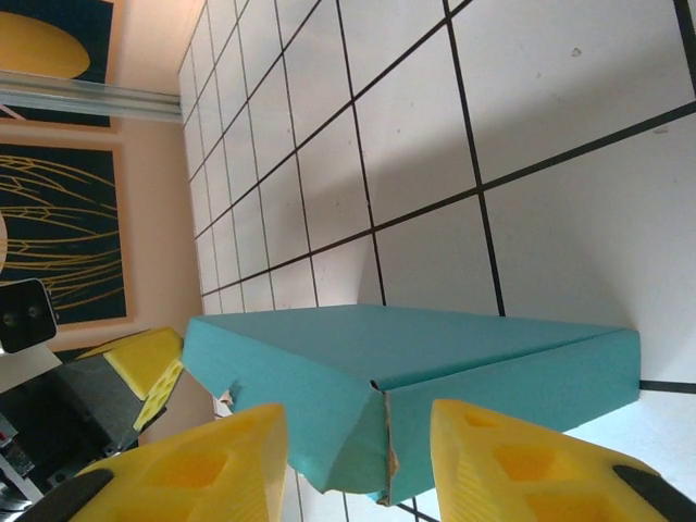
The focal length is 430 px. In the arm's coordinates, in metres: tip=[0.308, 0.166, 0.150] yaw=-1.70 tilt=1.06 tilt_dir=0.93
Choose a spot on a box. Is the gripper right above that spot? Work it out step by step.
Box: pixel (413, 359)
Where the gripper would land: (652, 343)
Gap right in the image ≈ -0.023 m
Gap up in the image ≈ 0.005 m (as if seen from straight overhead; perspective puts the point's pixel below the landing spot)
Image right, in the arm's axes = (cos(yaw), sin(yaw)) = (cos(-1.70), sin(-1.70)) = (-0.129, -0.992)
Image up, in the arm's axes = (-sin(yaw), cos(yaw)) = (0.992, -0.129)
Move = gap right * image right + gap up * image up = -0.023 * (-0.129, -0.992) + 0.005 * (0.992, -0.129) = (0.008, 0.022) m
Goal = tip + move = (0.308, 0.166) + (0.008, 0.022) = (0.316, 0.188) m
Length of the move = sqrt(0.008^2 + 0.022^2) = 0.023 m
Lined up (within 0.02 m)? 0.023 >= 0.02, so no
